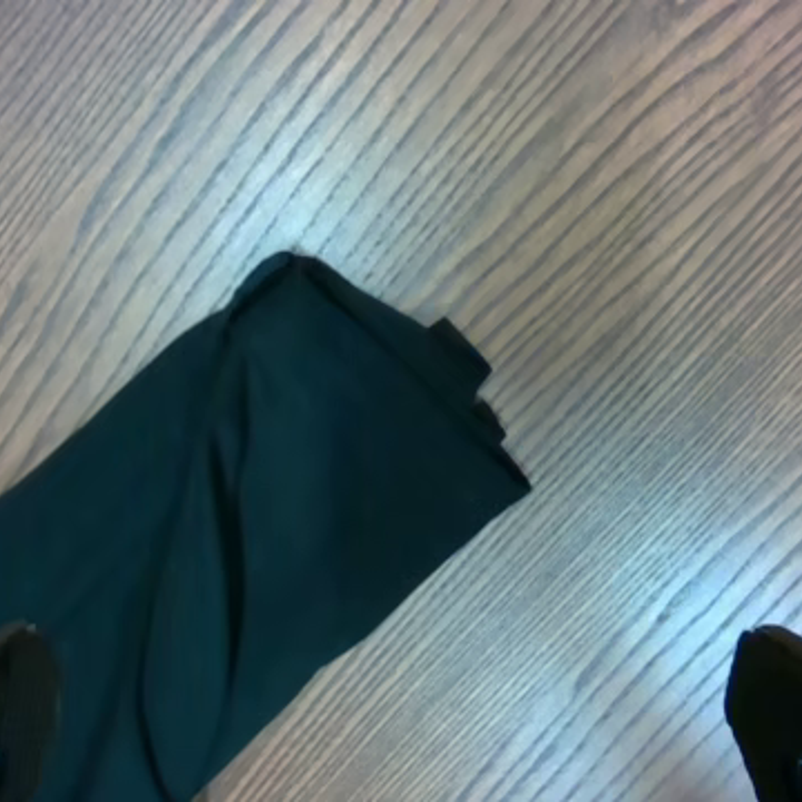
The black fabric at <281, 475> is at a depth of 288 mm.
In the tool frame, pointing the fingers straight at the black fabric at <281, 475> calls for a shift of 45 mm left and 77 mm down.
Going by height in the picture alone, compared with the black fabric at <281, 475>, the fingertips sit lower.
